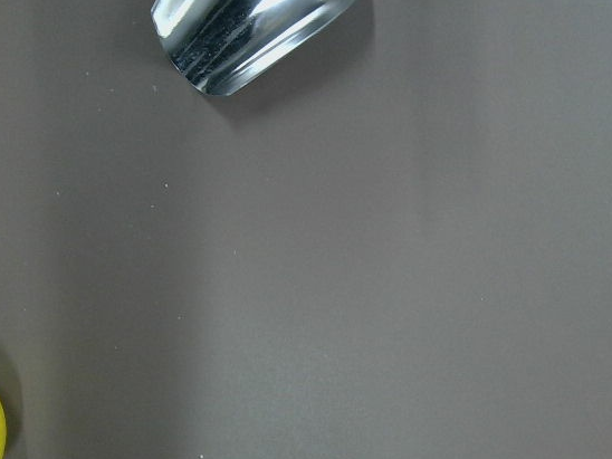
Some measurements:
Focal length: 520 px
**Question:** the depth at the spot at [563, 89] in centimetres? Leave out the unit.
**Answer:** 33.1

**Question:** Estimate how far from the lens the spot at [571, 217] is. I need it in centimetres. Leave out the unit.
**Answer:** 33.6

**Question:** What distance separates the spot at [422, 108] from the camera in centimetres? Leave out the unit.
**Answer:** 33.3

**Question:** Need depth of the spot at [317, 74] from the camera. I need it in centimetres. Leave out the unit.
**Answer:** 33.2

